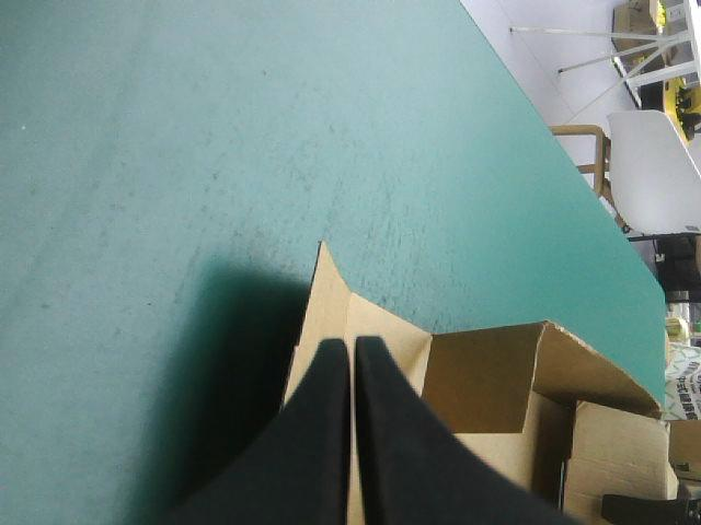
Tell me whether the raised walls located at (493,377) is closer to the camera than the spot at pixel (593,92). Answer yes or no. Yes.
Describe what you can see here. An open cardboard box sits on a greenish tabletop with dark gripper parts in front of it, and a white chair and other items are off to the right.
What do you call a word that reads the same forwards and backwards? It is called a palindrome.
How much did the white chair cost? The photo can't show what the chair cost.
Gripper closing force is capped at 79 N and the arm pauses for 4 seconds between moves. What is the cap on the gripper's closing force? The closing force is capped at 79 N.
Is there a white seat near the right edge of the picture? Yes, there is.
